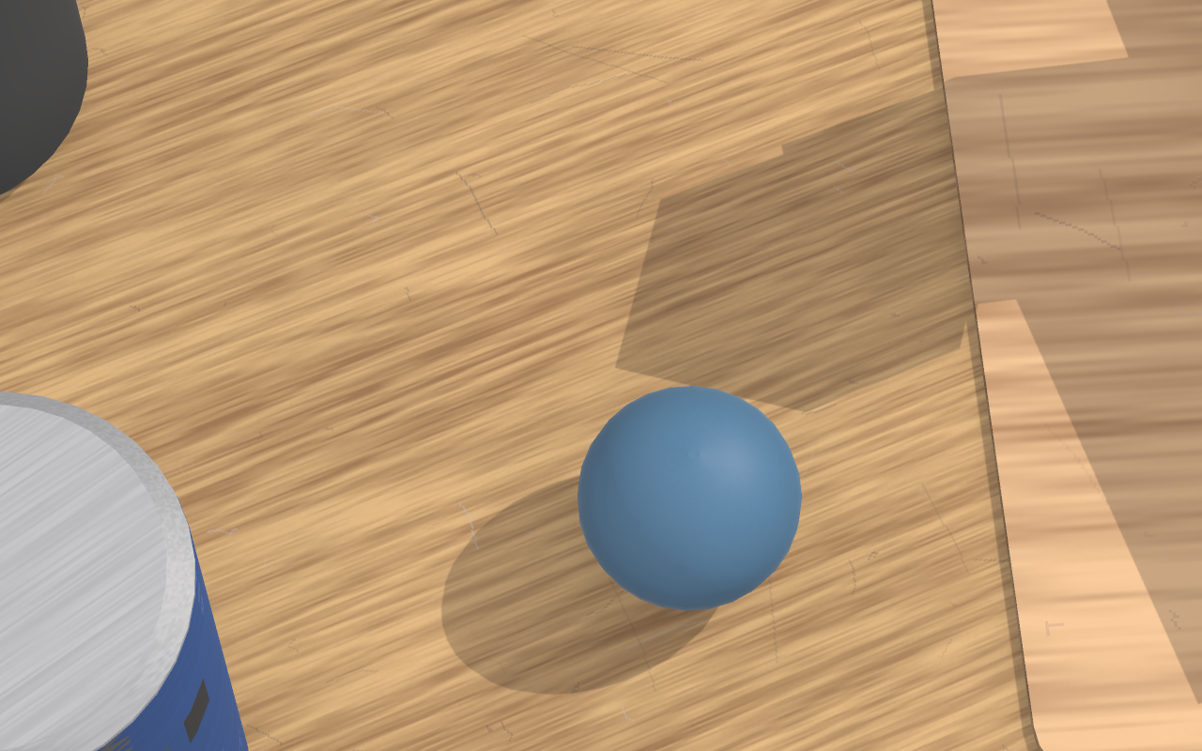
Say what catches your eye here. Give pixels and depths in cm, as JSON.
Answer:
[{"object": "ball", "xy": [689, 498], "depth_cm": 60.3}]

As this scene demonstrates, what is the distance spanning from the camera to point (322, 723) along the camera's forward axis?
2.058 feet

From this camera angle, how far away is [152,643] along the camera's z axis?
0.505 m

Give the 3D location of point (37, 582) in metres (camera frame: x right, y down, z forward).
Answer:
(-0.088, 0.032, 0.508)

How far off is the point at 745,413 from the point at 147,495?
0.141 metres

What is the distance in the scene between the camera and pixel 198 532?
2.109 feet

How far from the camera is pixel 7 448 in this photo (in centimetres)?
51.7

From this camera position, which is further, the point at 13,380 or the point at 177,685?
the point at 13,380

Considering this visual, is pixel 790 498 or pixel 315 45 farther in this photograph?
pixel 315 45

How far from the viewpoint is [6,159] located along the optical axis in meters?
0.656

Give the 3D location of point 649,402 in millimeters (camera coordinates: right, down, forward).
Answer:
(9, 5, 617)

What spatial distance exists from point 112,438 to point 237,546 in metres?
0.124

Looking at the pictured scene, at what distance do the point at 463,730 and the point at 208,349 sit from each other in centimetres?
9.6

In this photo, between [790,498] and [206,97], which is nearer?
[790,498]

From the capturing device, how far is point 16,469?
516mm

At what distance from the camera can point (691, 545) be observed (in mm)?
605

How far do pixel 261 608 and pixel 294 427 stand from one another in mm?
39

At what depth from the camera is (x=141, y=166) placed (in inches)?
26.61
